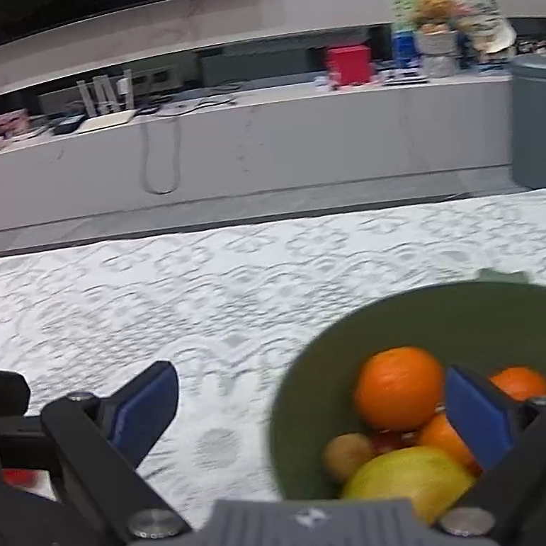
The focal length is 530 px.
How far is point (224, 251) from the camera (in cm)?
55.0
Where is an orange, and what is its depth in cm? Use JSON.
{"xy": [399, 388], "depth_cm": 26.0}
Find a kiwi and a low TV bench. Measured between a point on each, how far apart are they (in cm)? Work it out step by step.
Kiwi: pixel (347, 455), depth ≈ 25.2 cm
Low TV bench: pixel (249, 137), depth ≈ 172.2 cm
Offset in the image plane ≈ 51.1 cm
Depth offset = 172.2 - 25.2 = 147.0 cm
Total distance = √(offset in the image plane² + depth offset²) = √(51.1² + 147.0²) = 155.6 cm
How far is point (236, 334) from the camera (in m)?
0.416
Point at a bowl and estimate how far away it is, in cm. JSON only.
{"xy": [498, 296], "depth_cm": 29.0}
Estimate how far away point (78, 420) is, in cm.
8.2
